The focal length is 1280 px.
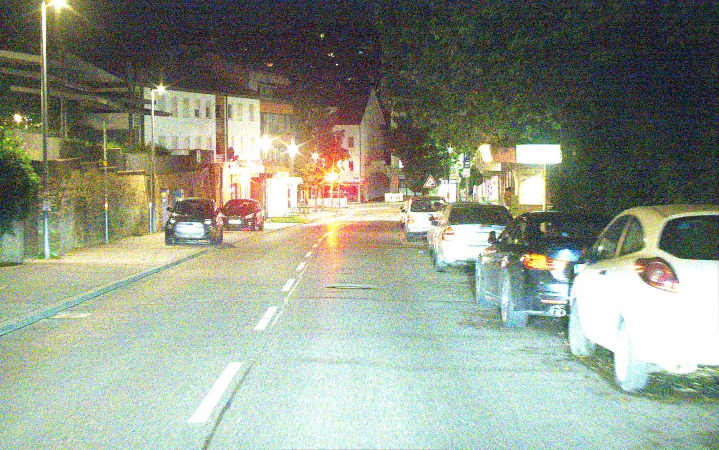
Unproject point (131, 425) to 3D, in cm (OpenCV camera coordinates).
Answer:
(-155, 140, 883)

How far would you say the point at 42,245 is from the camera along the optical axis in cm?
3015

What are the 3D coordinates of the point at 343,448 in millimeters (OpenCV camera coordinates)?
(-83, 1400, 7937)

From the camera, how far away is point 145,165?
55.4 metres

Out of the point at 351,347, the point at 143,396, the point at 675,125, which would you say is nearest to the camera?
the point at 143,396

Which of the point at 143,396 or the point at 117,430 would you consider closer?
the point at 117,430

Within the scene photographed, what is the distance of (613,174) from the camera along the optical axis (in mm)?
31732

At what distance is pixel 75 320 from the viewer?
56.4ft

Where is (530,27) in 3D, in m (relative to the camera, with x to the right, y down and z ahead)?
(2.65, -2.92, 19.59)

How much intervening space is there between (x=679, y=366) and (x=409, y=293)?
11.3 m

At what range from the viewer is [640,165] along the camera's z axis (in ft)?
93.6

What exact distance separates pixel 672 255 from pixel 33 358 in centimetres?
654

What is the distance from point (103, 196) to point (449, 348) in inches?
1107

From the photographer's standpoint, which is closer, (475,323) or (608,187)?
(475,323)

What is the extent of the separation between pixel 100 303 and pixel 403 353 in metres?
7.96

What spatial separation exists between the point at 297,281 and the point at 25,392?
13373 millimetres

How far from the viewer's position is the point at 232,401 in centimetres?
969

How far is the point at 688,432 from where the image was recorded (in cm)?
874

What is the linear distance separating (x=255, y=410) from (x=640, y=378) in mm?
3019

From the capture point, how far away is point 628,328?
10514 mm

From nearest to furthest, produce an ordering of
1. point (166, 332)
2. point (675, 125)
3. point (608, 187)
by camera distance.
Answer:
point (166, 332)
point (675, 125)
point (608, 187)

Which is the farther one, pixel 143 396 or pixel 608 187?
pixel 608 187

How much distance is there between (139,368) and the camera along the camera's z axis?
11.8 meters
